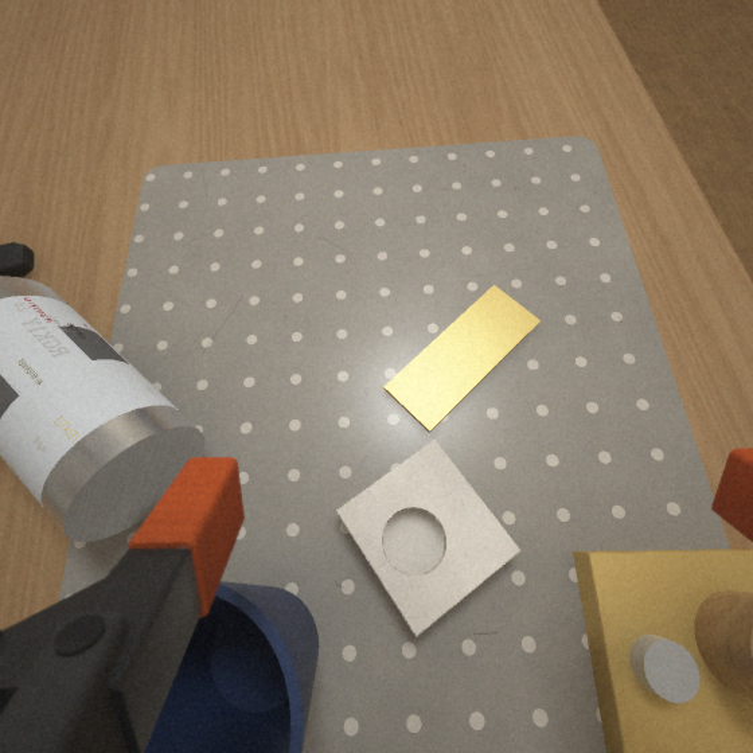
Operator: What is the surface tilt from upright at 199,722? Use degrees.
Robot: 7 deg
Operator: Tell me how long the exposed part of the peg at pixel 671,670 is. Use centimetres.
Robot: 1 centimeter
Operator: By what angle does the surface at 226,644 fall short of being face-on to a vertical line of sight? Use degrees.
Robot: 0 deg
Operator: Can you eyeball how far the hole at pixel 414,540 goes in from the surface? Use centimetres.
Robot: 1 centimeter
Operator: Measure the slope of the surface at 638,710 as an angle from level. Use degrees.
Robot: 0 deg
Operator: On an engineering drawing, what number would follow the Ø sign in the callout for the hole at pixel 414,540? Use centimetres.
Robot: 3 centimeters
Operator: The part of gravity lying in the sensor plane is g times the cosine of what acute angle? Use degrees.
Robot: 69 deg
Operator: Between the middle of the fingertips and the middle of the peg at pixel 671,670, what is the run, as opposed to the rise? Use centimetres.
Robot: 10 centimeters
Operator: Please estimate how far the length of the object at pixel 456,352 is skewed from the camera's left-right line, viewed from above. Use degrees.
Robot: 44 deg
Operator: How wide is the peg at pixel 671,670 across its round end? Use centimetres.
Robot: 2 centimeters
